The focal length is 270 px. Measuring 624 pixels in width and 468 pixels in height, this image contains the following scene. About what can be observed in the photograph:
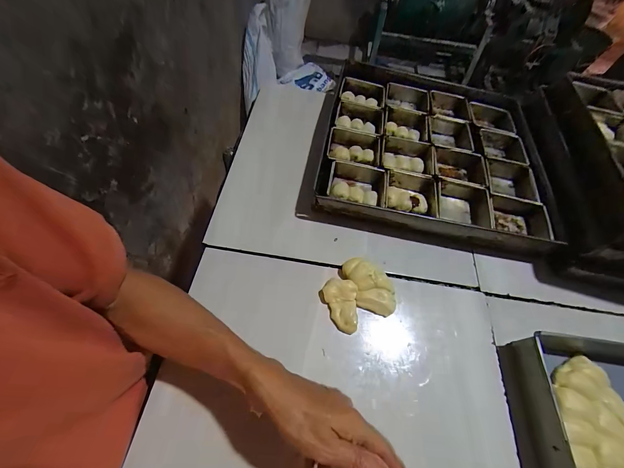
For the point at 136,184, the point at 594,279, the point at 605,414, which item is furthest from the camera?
the point at 136,184

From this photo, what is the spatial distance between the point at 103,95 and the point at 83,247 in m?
0.54

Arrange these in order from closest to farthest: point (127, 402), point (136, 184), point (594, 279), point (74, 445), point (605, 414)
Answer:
point (74, 445) < point (127, 402) < point (605, 414) < point (594, 279) < point (136, 184)

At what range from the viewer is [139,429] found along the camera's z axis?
338mm

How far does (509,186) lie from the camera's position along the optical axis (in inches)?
24.43

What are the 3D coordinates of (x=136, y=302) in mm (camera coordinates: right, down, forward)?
(-193, 75, 299)

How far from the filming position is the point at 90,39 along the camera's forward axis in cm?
57.0

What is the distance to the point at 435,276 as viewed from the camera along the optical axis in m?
0.49

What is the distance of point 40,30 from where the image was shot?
0.52m

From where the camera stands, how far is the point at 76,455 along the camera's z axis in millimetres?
249

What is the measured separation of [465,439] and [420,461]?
0.08m

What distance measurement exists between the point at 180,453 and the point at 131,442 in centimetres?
6.1

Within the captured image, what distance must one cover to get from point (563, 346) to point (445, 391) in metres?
0.20

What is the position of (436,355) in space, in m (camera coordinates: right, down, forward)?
(0.214, 0.209, 0.467)

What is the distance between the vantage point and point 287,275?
1.626 feet

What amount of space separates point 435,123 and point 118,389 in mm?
783

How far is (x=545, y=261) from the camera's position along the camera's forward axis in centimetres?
50.3

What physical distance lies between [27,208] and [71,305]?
0.09 meters

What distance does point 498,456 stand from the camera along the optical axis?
39.5cm

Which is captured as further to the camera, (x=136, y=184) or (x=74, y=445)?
(x=136, y=184)

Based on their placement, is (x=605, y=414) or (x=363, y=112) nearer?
(x=605, y=414)

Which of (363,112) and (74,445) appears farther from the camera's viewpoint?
(363,112)

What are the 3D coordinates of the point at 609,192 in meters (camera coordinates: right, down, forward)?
(0.543, -0.076, 0.493)
